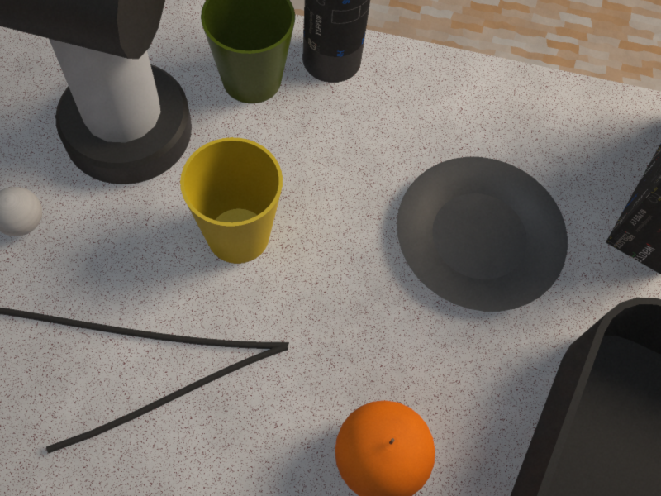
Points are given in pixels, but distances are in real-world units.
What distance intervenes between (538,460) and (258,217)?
27.8 cm

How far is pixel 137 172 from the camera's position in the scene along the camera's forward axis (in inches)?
26.42

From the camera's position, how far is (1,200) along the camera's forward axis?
0.629 meters

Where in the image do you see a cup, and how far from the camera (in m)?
[233,196], 0.665 m

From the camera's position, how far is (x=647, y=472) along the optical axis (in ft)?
1.983

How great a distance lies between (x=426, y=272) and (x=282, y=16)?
0.889 feet

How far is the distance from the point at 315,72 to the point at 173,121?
0.154m

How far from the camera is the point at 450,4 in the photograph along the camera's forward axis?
1.649 m

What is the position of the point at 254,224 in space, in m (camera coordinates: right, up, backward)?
(-0.059, 0.018, -0.579)

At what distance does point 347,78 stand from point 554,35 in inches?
40.76

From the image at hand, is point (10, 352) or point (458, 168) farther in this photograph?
point (458, 168)

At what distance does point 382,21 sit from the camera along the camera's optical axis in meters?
1.617

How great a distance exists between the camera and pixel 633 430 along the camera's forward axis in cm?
61.8

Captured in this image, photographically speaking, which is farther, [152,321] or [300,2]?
[300,2]

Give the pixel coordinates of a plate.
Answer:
[482,234]

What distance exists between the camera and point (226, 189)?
65.4 centimetres

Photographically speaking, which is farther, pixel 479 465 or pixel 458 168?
pixel 458 168

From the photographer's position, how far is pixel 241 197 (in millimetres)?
667

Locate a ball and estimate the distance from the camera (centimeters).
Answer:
[19, 211], 63.0 centimeters

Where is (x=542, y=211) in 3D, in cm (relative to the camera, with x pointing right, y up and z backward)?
(19.5, 3.4, -69.0)
